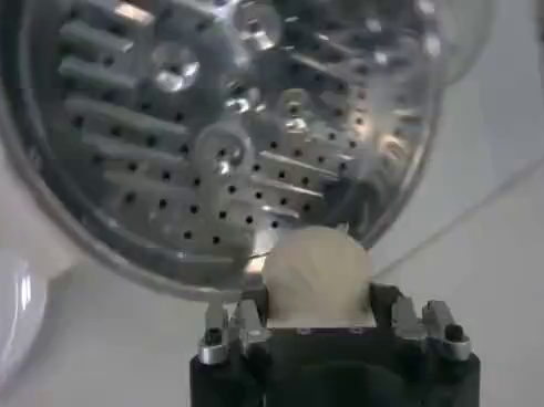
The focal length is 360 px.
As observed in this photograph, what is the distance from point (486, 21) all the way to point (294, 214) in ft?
1.602

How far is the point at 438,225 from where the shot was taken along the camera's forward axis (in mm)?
588

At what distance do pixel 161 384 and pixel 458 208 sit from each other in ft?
1.737

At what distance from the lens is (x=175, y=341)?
0.470 metres

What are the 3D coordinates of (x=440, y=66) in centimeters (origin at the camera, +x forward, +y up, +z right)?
(27.3, 10.7, 13.3)

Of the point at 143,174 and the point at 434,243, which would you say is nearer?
the point at 143,174

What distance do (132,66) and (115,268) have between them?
0.145 m

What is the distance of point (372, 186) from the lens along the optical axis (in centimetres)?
31.3

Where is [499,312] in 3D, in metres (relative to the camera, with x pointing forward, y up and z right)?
(0.403, -0.130, 0.271)

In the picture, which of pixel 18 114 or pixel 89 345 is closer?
pixel 18 114

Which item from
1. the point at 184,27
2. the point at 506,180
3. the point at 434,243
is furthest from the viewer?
the point at 506,180

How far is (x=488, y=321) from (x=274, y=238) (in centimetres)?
28.2

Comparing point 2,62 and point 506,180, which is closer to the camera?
point 2,62

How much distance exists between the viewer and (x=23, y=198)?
217 mm

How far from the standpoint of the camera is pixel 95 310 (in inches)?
17.00

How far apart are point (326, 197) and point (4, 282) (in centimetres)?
33.7

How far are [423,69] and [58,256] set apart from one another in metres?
0.293

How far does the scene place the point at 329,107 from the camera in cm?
32.4

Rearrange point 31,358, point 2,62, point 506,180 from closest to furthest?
point 2,62
point 31,358
point 506,180

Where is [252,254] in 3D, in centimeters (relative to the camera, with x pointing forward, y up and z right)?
(32.7, -4.6, -1.7)

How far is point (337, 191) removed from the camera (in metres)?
0.339

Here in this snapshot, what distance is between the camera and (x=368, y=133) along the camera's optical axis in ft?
1.102

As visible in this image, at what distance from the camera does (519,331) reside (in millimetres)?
371
